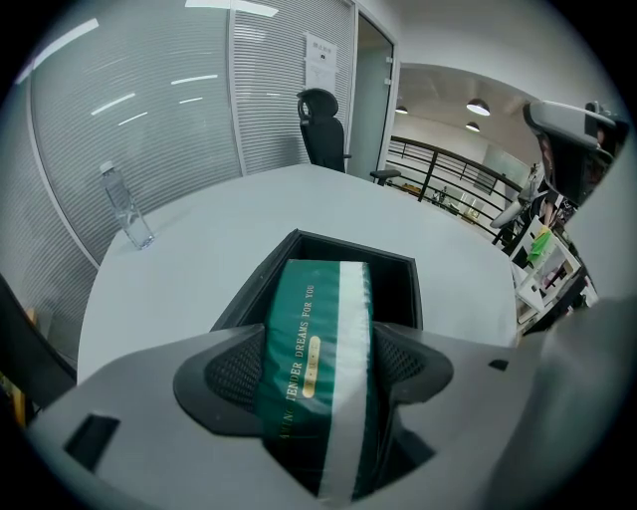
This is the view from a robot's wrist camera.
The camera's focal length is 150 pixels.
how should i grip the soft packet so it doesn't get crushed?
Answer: gently, by its sides
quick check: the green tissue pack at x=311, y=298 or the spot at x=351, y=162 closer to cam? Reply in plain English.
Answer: the green tissue pack at x=311, y=298
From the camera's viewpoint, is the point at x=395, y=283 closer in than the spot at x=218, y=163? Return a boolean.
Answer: True
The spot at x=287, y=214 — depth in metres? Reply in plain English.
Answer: Depth: 0.36 m.
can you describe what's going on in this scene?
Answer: a gripper is holding a green packet with a white stripe over a black open box on a white table. a clear bottle stands on the table, and there's a black office chair by the frosted glass wall behind it. off to the right there's a black railing and some clutter.
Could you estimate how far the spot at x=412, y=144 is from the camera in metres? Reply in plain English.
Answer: Maybe 1.71 m.
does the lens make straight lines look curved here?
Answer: yes, strong fisheye distortion
